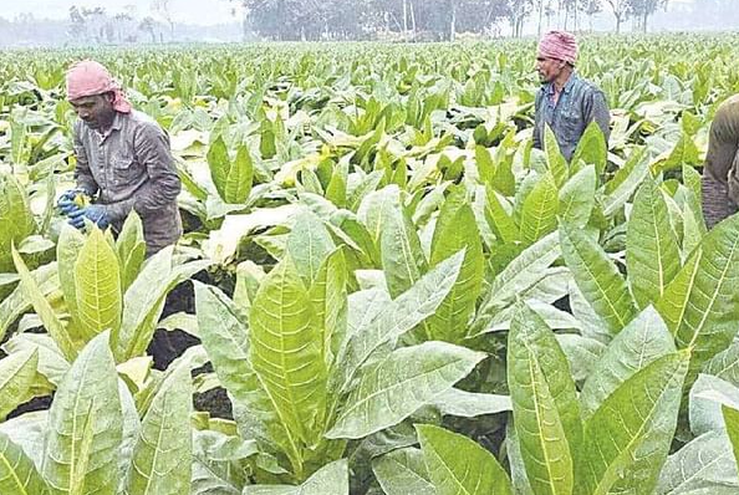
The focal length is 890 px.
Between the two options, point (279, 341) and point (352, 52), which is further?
point (352, 52)

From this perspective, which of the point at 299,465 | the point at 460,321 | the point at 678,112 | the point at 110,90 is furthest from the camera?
the point at 678,112

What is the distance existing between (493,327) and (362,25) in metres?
8.39

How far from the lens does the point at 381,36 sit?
10087 mm

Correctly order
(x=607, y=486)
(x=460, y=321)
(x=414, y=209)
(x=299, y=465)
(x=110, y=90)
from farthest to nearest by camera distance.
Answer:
(x=110, y=90) > (x=414, y=209) > (x=460, y=321) > (x=299, y=465) > (x=607, y=486)

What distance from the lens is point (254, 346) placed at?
108cm

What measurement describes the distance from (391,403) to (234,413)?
29cm

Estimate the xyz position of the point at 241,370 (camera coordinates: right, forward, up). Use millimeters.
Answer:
(-168, 1189, -162)

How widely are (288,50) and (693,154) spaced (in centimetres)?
1918

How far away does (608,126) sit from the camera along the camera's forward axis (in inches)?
177

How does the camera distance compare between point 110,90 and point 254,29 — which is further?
point 254,29

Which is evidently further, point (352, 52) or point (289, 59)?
point (352, 52)

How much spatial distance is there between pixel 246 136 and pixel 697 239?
3210mm

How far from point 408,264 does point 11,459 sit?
75 cm

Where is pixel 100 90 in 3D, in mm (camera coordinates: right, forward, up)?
(-1070, 3598, 627)

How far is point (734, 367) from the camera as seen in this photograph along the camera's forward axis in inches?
50.2

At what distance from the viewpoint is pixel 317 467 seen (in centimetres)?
123

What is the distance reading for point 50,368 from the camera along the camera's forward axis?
1.56m

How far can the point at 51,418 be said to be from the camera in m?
1.10

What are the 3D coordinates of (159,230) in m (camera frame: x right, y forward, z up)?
(-0.84, 3.61, 0.07)

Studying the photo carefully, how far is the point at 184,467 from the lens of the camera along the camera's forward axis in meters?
1.04

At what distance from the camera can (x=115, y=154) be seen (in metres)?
3.76

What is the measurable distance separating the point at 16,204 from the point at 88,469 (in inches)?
61.1
